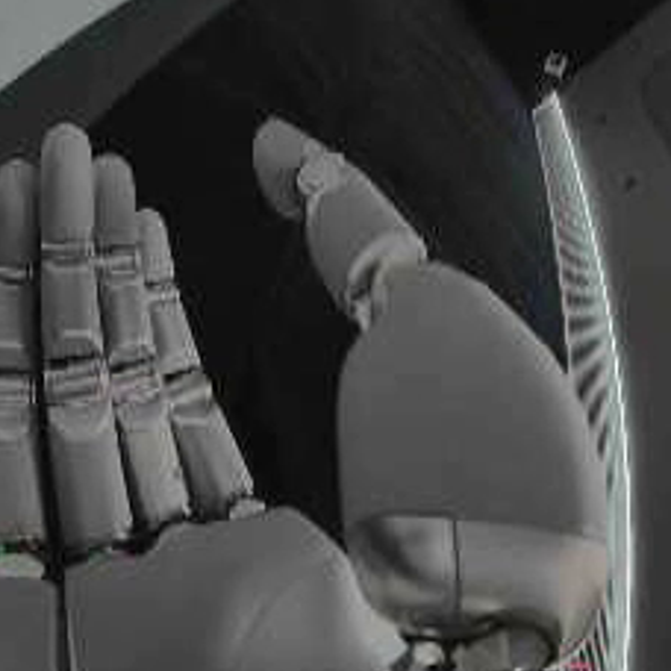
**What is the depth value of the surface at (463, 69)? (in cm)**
About 173.7 cm.

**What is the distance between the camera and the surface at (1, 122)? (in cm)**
It's about 15.4 cm away.

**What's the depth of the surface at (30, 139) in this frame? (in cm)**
It's roughly 19.4 cm from the lens.

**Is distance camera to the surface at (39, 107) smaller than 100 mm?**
No

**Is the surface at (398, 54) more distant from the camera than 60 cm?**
Yes

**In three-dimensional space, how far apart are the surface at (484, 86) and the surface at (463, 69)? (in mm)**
I get 168 mm.

